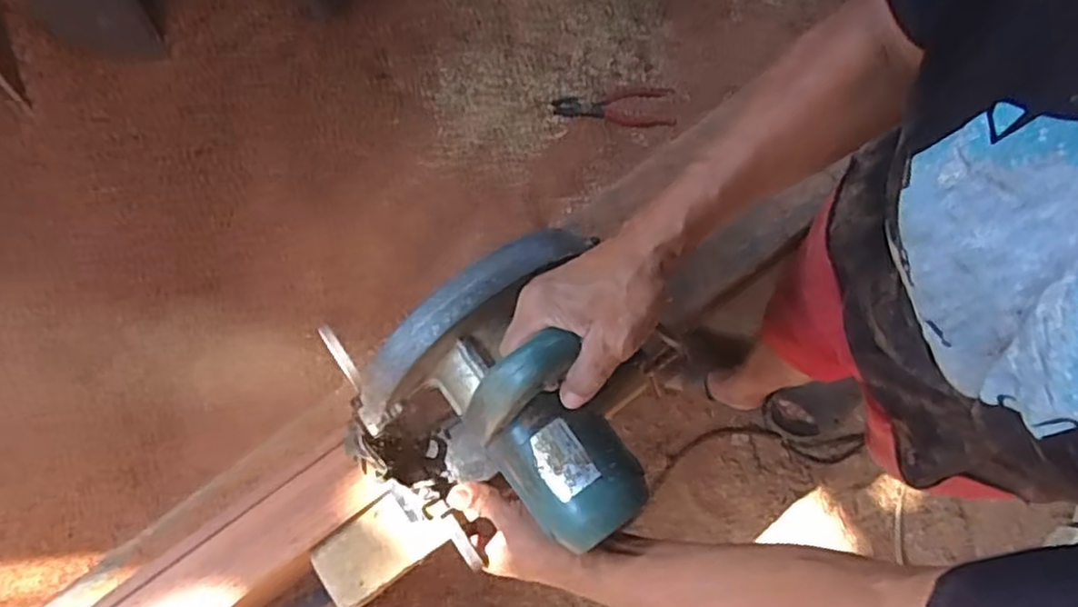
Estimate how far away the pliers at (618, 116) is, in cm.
112.8
